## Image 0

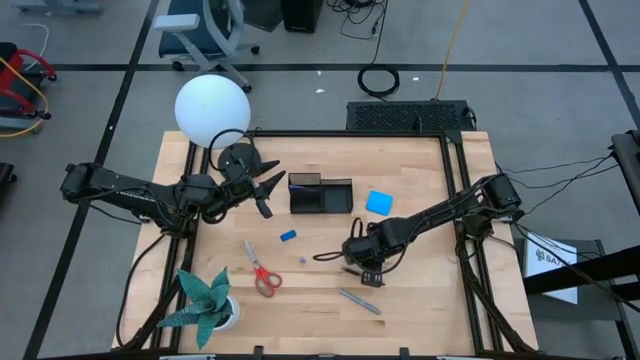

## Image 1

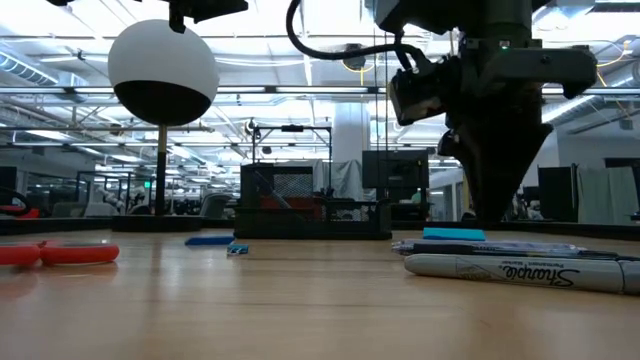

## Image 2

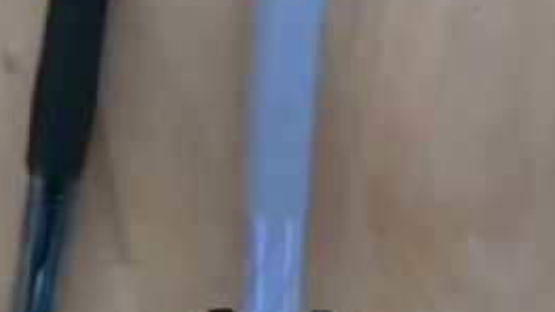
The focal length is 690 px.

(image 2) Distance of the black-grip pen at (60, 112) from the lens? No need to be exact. Maybe 5 in.
